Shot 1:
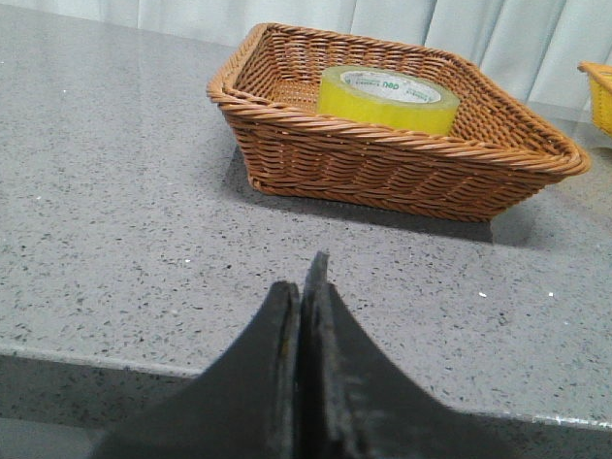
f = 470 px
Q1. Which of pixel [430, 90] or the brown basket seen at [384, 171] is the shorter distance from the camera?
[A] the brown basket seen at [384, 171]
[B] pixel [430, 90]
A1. A

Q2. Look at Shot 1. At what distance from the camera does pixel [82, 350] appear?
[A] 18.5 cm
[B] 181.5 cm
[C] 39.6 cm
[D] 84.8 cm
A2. A

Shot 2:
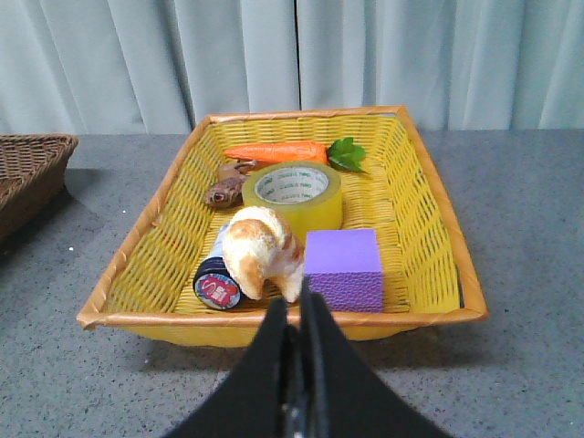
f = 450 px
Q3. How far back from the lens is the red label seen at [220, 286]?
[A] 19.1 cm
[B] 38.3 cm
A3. B

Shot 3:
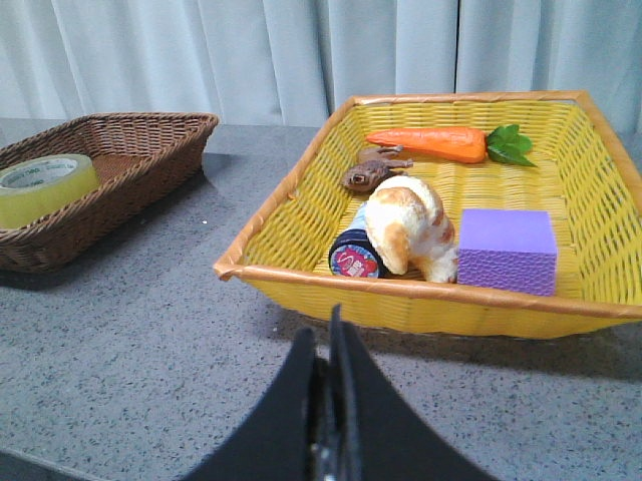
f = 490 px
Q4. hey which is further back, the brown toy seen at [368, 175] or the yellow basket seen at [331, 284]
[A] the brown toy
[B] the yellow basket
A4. A

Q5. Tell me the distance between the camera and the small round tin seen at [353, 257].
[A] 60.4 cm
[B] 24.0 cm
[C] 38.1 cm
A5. C

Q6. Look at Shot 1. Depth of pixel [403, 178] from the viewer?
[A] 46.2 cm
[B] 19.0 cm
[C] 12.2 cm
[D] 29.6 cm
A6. D

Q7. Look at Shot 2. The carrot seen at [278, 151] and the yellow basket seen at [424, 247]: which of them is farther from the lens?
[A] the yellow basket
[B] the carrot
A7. B

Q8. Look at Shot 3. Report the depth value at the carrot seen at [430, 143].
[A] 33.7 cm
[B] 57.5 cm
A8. B

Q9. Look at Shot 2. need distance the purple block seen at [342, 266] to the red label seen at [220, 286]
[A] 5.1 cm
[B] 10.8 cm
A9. B

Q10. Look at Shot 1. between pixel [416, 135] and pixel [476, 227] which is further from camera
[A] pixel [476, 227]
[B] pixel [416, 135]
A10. A

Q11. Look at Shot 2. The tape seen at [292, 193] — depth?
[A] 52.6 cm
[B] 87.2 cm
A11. A

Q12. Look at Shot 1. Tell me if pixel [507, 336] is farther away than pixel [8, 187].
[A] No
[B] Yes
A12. A

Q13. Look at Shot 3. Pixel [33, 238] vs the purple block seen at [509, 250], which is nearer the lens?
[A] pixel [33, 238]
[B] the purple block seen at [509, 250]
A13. B

